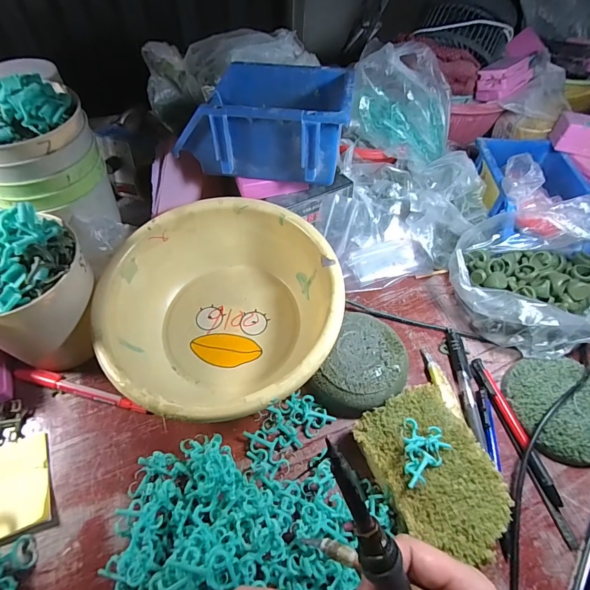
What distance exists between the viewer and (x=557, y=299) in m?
0.41

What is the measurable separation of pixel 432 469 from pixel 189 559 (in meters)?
0.19

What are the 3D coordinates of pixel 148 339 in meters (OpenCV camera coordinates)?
(-0.153, 0.047, 0.392)

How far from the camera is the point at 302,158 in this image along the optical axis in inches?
14.36

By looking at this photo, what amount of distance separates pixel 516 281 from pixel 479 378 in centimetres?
12.0

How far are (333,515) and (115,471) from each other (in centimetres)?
19.3

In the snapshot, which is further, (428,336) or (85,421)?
(428,336)

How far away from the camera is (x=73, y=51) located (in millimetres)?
962

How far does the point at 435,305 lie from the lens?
454 millimetres

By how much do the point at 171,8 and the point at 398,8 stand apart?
848 mm

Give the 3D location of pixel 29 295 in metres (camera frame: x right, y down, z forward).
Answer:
(-0.212, 0.001, 0.297)

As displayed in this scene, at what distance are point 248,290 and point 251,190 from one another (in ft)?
0.37

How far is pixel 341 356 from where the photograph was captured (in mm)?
368

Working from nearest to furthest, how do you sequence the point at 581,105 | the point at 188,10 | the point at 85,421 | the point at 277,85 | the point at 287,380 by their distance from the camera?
the point at 287,380 < the point at 85,421 < the point at 277,85 < the point at 581,105 < the point at 188,10

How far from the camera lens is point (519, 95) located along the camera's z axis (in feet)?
1.78

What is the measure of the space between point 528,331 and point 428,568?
263mm

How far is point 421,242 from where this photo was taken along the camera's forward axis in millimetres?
471

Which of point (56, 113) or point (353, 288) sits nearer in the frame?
point (56, 113)

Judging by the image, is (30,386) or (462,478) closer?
(462,478)

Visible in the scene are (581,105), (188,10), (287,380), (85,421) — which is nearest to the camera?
(287,380)

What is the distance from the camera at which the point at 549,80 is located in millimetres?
553

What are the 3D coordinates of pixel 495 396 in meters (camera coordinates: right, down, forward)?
(0.203, 0.103, 0.377)

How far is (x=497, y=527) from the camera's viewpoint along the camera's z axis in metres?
0.29
